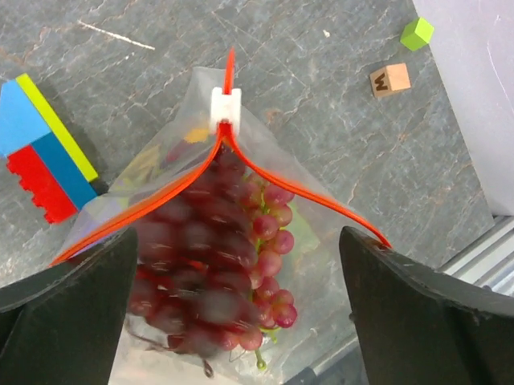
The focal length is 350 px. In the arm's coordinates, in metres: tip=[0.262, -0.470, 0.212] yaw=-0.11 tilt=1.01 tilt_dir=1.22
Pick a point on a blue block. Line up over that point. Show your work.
Blue block: at (47, 147)
Going straight down, the gripper lands at: (170, 229)
Error right in the picture ≈ -0.102 m
Error up in the picture ≈ 0.065 m
Picture right, in the arm's axes = (cos(yaw), sin(yaw)) = (cos(-0.11), sin(-0.11)) = (0.994, -0.110)
Picture up, in the arm's axes = (-sin(yaw), cos(yaw)) = (0.110, 0.994)
Move = error right * picture right + error up * picture up = -0.102 * (0.994, -0.110) + 0.065 * (0.110, 0.994) = (-0.094, 0.076) m
Target = tip + move = (0.262, -0.470) + (-0.094, 0.076) = (0.168, -0.394) m
Distance to move = sqrt((-0.094)^2 + 0.076^2) = 0.121 m
Lined up before the move (within 0.02 m)? 0.121 >= 0.02, so no
